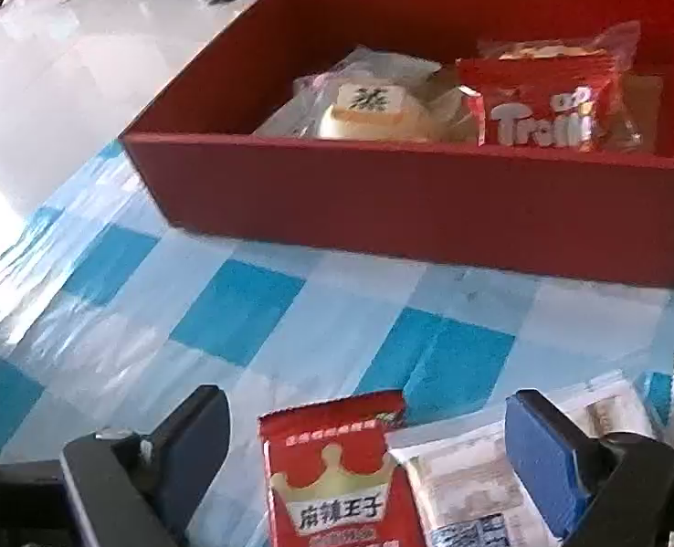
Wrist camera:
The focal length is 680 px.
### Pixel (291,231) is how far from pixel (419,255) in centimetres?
approx. 6.9 centimeters

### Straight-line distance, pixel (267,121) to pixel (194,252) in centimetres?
approx. 9.5 centimeters

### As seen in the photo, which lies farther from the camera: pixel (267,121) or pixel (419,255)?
pixel (267,121)

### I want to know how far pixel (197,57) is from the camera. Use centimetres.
approx. 39.6 centimeters

